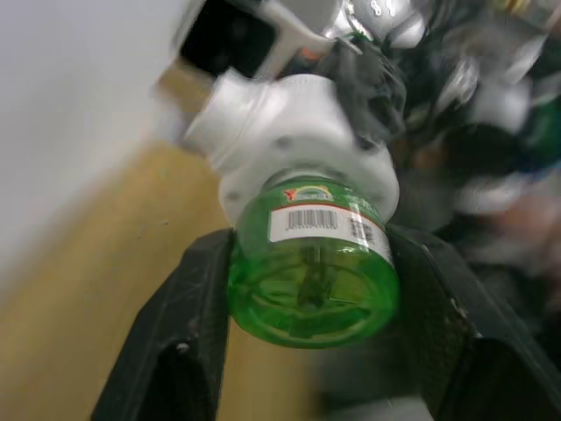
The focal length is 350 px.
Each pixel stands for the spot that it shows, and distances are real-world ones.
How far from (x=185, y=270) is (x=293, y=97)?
0.065 meters

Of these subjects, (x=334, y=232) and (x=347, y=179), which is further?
(x=347, y=179)

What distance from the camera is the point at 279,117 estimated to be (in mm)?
105

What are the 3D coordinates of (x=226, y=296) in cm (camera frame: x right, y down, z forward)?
(-1.2, 2.1, 8.4)

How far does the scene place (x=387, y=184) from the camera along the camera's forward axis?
4.35 inches

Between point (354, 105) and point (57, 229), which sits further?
point (57, 229)

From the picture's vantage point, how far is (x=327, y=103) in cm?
11.1

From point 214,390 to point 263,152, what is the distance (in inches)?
2.59

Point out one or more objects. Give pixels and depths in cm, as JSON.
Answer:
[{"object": "bottle", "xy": [310, 273], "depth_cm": 8.0}]

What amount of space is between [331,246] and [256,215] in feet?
0.075

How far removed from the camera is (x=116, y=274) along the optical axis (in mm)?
352

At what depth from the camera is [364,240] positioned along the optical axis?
0.080 meters

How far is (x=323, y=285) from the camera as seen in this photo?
0.082m

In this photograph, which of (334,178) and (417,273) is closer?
(417,273)

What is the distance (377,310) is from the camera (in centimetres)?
8.6

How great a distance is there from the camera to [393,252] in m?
0.089

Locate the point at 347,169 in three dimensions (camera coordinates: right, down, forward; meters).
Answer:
(0.021, -0.012, 0.106)

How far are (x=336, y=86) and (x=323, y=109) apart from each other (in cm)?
1.8
